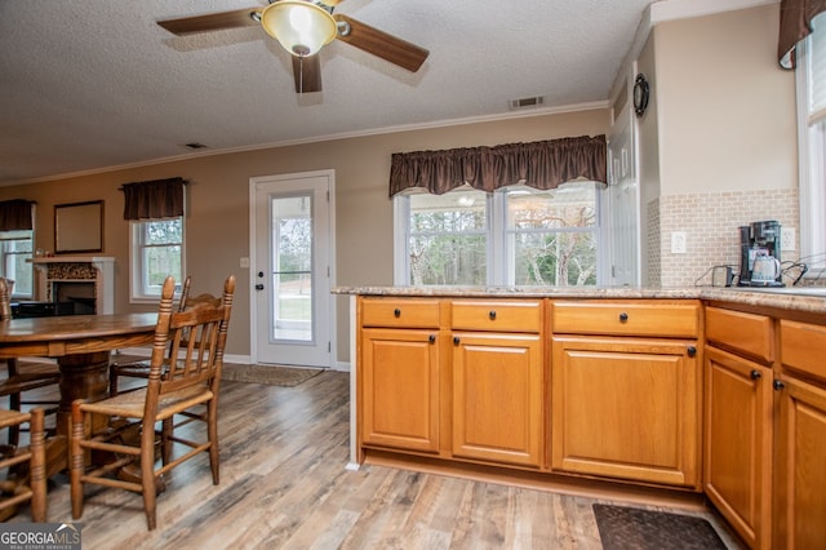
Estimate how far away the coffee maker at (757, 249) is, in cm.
181.6
